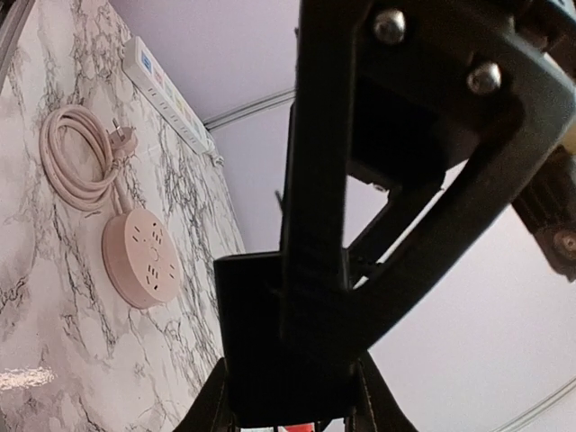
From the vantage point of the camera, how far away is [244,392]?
75 millimetres

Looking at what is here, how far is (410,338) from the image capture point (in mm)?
722

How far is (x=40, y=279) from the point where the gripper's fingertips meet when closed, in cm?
18.4

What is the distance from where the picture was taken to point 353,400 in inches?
2.97

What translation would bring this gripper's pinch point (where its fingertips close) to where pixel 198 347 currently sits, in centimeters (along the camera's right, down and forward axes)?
(-10.6, 12.1, 27.2)

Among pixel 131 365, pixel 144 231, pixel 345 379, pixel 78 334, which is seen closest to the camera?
pixel 345 379

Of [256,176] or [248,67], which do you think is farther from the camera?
[256,176]

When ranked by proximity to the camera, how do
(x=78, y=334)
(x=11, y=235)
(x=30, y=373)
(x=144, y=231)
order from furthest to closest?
1. (x=144, y=231)
2. (x=78, y=334)
3. (x=11, y=235)
4. (x=30, y=373)

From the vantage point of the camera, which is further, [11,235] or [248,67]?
[248,67]

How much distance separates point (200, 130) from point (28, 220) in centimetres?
51.1

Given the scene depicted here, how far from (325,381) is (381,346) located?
763 millimetres

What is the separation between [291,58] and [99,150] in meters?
0.683

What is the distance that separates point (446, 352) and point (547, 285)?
0.394 m

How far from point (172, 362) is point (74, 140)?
0.819 feet

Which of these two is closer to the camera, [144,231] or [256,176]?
[144,231]

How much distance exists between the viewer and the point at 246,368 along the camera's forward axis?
2.94 inches

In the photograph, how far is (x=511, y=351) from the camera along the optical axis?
0.655 m

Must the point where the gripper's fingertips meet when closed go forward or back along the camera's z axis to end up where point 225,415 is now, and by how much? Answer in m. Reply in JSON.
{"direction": "back", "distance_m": 0.018}

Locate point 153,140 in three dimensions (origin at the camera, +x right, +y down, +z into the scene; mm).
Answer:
(-201, -116, 457)

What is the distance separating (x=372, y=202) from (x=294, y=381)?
2.640ft

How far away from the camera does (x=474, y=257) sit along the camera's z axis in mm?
747

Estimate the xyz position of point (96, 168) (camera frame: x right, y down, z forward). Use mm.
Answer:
(-191, -47, 282)

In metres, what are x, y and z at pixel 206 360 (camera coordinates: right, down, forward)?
(-0.097, 0.193, 0.370)

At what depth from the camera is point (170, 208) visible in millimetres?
444

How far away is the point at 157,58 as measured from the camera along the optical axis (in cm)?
64.3

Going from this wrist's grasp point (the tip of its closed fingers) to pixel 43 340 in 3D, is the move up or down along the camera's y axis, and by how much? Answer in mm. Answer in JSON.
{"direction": "down", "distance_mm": 31}

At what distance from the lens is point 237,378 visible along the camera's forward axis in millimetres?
75
